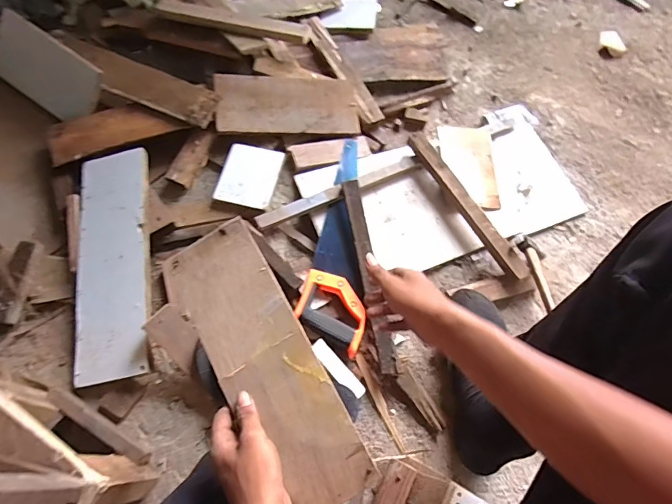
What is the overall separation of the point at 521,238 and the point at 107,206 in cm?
74.8

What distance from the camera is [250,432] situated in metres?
0.410

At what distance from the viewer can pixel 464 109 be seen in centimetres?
102.9

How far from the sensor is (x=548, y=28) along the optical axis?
1168 millimetres

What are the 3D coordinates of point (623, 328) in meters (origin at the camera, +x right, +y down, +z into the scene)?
(0.265, 0.071, 0.406)

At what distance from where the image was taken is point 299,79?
0.904 m

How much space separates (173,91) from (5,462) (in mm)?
693

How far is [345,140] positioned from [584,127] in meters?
0.576

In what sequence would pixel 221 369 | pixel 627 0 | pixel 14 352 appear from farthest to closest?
pixel 627 0
pixel 14 352
pixel 221 369

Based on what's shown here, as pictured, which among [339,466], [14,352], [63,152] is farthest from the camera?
[63,152]

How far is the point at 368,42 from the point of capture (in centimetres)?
103.1

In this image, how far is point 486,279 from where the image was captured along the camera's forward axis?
2.635 ft

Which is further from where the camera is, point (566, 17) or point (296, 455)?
point (566, 17)

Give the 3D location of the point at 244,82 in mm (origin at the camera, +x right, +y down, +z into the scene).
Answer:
(-185, -343, 873)

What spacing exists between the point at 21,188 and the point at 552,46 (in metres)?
1.262

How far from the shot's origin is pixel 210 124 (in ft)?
2.762

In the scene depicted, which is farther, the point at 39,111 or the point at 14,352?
the point at 39,111

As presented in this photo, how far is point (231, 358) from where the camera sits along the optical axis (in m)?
0.485

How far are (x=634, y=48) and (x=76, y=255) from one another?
1.395 m

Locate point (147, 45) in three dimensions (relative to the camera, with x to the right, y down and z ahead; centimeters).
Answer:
(-44.0, -48.2, 99.8)

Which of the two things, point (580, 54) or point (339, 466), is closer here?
point (339, 466)

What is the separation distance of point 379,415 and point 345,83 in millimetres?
669

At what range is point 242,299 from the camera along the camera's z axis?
0.513 m
